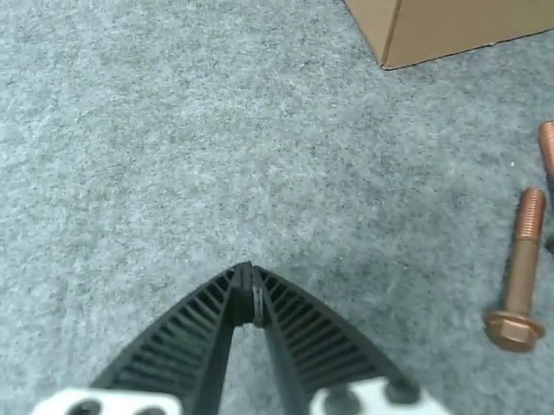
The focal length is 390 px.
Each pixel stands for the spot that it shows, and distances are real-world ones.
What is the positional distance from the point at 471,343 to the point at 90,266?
16.7cm

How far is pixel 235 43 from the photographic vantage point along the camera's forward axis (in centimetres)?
23.7

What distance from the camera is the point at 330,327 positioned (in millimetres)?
96

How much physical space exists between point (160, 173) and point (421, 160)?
0.432 feet

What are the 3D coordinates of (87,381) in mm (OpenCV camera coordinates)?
(-76, 70, 158)

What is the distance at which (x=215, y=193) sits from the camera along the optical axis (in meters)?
0.193

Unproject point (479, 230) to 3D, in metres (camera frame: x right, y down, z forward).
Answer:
(0.093, 0.010, 0.180)

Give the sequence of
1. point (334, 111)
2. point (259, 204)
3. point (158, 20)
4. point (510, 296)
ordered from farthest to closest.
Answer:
point (158, 20) > point (334, 111) > point (259, 204) > point (510, 296)

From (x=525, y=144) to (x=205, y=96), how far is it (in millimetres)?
169

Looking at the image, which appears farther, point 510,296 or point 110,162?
point 110,162

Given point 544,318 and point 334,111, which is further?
point 334,111

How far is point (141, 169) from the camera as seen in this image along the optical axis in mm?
200

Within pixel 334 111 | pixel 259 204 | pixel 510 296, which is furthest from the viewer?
pixel 334 111

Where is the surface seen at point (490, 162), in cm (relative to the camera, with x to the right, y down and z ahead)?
(10.6, -2.3, 19.5)

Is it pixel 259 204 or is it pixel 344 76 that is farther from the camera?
pixel 344 76

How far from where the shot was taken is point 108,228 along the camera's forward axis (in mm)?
186

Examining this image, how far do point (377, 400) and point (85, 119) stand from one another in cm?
20.6

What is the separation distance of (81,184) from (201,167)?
0.060 m

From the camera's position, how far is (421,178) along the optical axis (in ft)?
0.630

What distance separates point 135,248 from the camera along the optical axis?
182 millimetres

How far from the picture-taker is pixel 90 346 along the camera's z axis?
16.4 cm

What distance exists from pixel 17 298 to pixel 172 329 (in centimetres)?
12.0

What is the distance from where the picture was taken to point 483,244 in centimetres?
17.7
